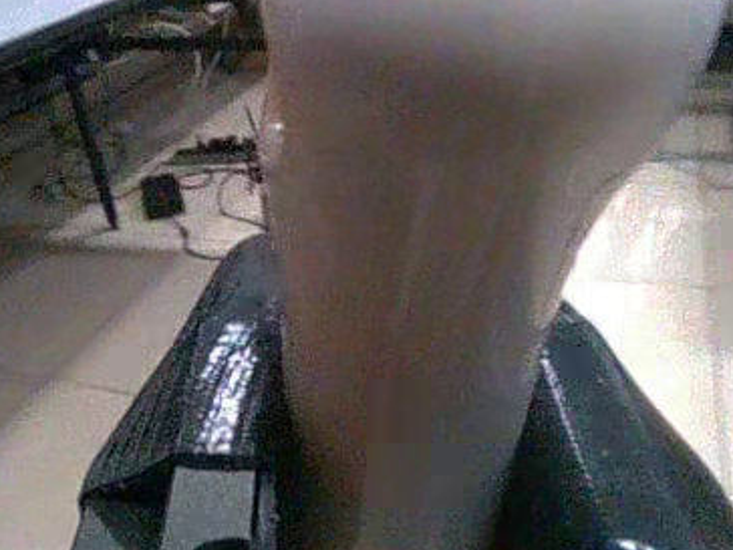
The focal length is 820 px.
Looking at this photo, what's the depth of the pale pink dustpan handle at (466, 140) (mm)? Tell me briefly.

That's 54mm.

Is the spot at (373, 536) at less than 100mm from the camera? (yes/no)

yes

Can you measure the spot at (480, 546) to the pale pink dustpan handle at (466, 140) (mm)? Tell me briefly.

My estimate is 36mm.

